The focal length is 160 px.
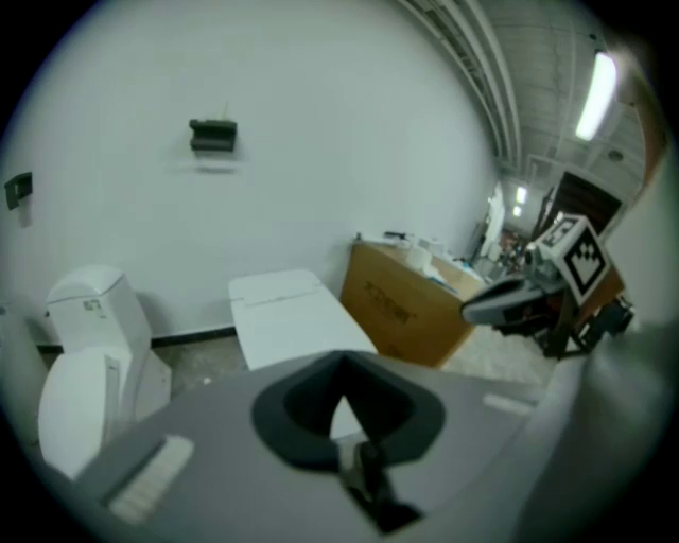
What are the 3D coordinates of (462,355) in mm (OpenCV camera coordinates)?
(1009, 711, 1081)

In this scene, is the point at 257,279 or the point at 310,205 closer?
the point at 257,279

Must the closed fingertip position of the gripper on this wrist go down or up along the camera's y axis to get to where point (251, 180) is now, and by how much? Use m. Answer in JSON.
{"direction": "up", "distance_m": 0.445}

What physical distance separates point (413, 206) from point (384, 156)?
1.727ft

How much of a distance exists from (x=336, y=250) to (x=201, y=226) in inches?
29.35

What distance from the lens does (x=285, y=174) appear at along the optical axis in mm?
638

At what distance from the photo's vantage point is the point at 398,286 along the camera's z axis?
0.782 m

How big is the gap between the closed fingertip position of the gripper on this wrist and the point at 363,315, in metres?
0.951

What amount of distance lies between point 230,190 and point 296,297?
0.532 metres

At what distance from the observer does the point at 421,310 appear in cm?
68.3

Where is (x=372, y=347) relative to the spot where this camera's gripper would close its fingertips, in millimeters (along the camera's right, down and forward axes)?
(89, 192, 379)

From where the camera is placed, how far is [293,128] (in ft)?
1.782

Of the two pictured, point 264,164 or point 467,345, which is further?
point 467,345

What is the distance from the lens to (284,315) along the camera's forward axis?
52.4cm

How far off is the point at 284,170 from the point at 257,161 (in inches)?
4.99

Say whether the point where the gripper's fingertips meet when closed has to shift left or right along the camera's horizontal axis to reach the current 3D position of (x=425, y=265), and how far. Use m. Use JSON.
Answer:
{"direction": "right", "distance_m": 0.434}

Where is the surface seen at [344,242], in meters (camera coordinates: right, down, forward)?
(0.008, -0.194, 1.019)

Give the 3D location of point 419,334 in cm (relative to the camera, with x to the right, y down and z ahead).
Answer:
(36.7, 30.0, 69.6)

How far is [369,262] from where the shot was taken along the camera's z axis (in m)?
0.939

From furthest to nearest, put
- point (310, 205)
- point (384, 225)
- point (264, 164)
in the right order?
point (384, 225)
point (310, 205)
point (264, 164)

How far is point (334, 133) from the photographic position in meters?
0.641

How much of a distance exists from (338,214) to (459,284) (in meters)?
0.766

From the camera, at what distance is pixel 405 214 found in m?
1.223

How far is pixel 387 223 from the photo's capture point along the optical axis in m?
1.155

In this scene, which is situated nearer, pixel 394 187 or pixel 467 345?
pixel 394 187

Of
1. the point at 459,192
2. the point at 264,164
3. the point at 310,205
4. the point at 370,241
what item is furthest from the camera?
the point at 459,192

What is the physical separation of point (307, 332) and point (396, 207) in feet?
3.496
